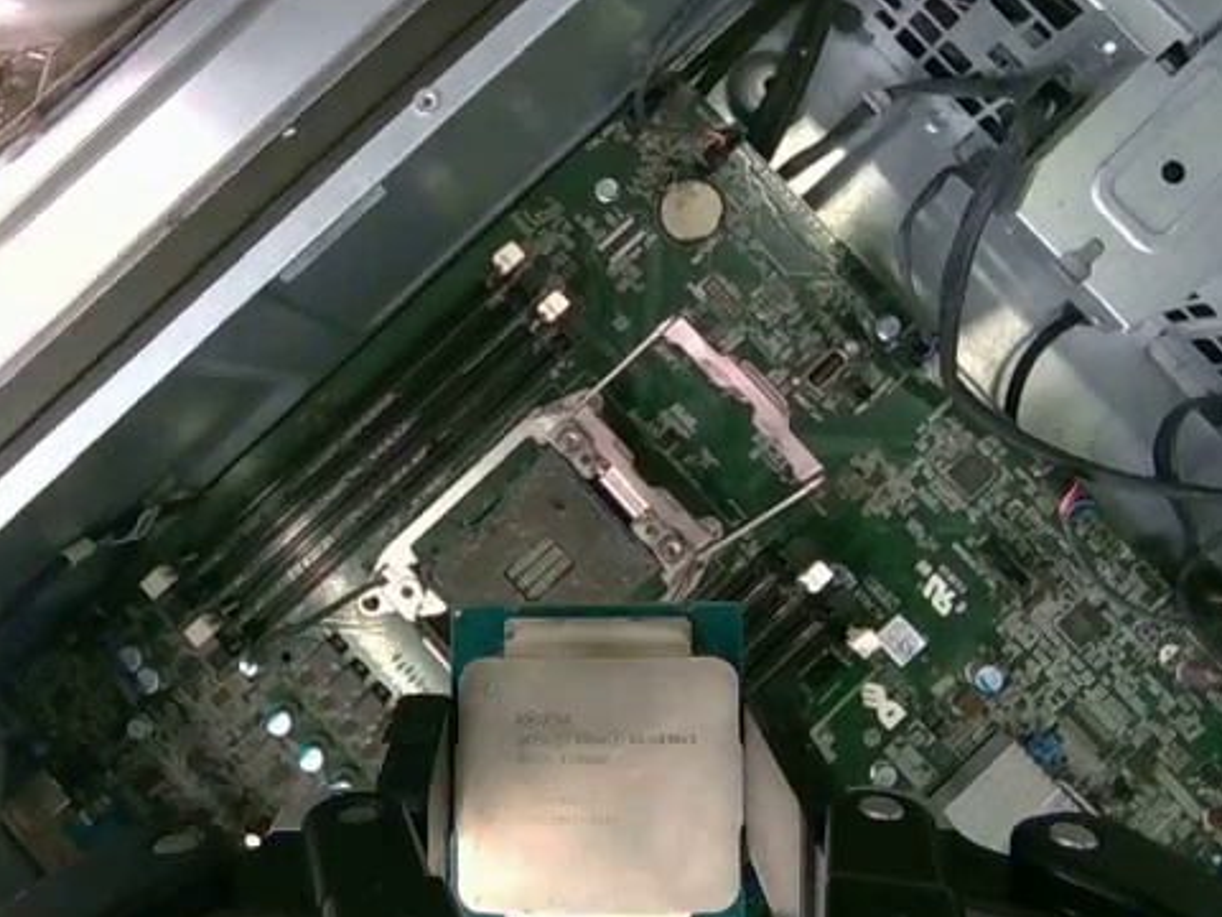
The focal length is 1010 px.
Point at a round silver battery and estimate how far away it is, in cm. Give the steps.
Pixel: (686, 205)
Opposite edges: (658, 211), (724, 211)
Span in pixels = 724 - 658 = 66 px
True span: about 2.1 cm
Distance from the camera = focal length * true span / span in pixels = 1010 * 2.1 / 66 = 32.1 cm
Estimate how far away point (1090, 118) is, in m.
0.25
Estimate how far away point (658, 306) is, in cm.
32.8
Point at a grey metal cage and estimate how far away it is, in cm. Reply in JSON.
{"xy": [1179, 156], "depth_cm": 24.5}
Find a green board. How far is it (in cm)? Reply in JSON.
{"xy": [955, 490], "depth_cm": 32.1}
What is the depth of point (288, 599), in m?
0.32
